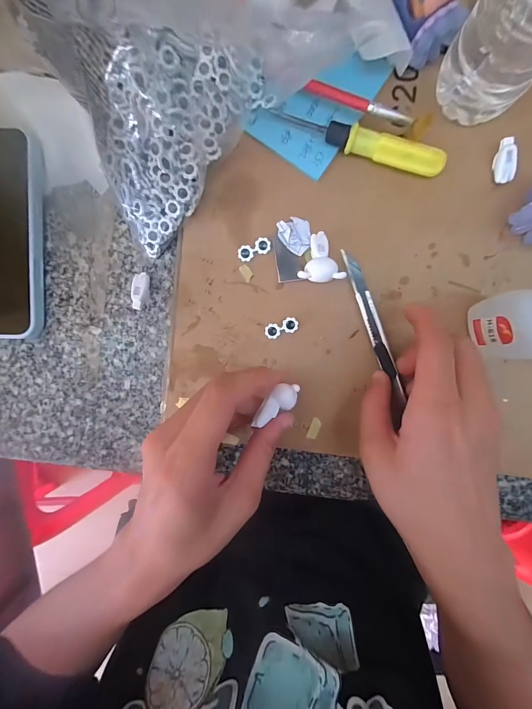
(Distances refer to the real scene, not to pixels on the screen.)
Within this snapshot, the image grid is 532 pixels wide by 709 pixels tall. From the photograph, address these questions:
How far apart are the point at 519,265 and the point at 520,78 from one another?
0.116 metres

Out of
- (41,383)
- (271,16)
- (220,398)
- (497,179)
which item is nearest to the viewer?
(220,398)

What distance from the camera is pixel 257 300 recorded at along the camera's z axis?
226 millimetres

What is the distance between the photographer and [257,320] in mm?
226

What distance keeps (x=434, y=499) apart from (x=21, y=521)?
0.659m

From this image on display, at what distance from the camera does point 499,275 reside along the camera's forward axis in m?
0.219

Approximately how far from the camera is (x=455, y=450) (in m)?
0.152

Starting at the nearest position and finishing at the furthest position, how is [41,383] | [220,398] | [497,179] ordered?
[220,398]
[497,179]
[41,383]

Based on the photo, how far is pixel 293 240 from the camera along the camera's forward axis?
8.64 inches

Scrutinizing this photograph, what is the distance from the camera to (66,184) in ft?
0.769

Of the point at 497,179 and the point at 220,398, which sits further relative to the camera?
the point at 497,179

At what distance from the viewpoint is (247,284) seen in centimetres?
22.6

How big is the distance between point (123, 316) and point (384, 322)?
21.2 centimetres

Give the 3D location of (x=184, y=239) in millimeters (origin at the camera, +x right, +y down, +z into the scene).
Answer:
(-64, -90, 223)

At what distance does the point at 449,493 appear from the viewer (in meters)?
0.154

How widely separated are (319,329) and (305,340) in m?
0.014

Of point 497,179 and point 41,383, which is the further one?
point 41,383

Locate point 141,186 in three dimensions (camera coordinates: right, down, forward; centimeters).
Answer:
(-9.3, -12.5, 21.1)

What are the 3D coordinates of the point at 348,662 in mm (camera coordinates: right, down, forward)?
(68, 255, 234)

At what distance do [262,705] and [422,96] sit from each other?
0.464 meters

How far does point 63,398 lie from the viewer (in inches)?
9.51

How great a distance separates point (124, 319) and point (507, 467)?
33.7cm
